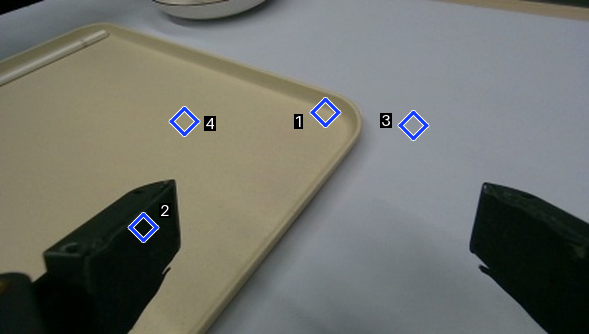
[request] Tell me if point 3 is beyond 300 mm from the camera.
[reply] no
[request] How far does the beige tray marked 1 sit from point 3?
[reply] About 65 mm.
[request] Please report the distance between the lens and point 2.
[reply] Roughly 73 mm from the viewpoint.
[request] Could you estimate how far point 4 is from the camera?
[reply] About 242 mm from the camera.
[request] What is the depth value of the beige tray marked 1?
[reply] Approximately 233 mm.
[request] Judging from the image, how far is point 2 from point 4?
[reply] Somewhere around 184 mm.
